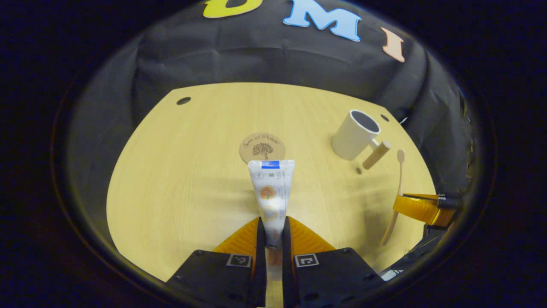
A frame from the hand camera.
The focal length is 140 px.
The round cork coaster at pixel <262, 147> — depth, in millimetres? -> approx. 293 millimetres
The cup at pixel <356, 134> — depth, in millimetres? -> approx. 248 millimetres
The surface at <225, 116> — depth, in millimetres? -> approx. 354 millimetres
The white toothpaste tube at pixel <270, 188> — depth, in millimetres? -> approx. 102 millimetres
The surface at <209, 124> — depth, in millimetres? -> approx. 327 millimetres
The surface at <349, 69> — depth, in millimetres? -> approx. 531 millimetres
